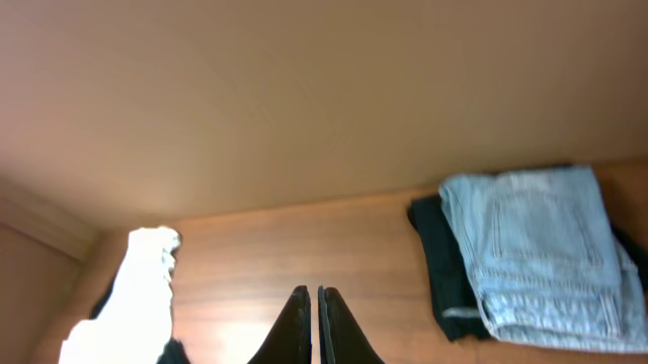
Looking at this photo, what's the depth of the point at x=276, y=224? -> 797 millimeters
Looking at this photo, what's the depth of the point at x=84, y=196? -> 882 millimeters
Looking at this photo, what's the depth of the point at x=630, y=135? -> 511 millimeters
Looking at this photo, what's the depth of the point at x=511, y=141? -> 547 millimeters
